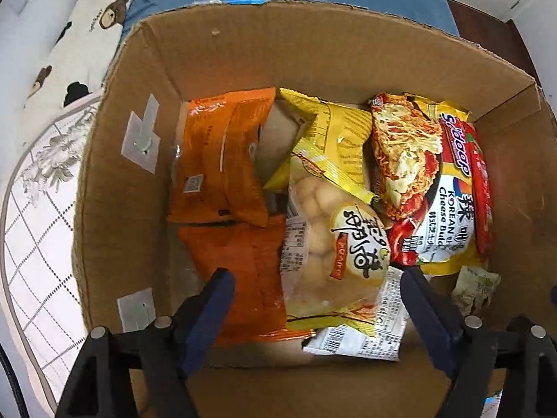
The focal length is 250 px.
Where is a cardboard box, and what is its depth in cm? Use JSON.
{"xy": [338, 53], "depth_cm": 15.2}
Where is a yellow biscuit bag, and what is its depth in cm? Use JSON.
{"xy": [336, 253], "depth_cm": 13.2}
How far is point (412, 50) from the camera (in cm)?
14.5
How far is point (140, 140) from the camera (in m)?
0.13
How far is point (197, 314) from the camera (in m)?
0.07
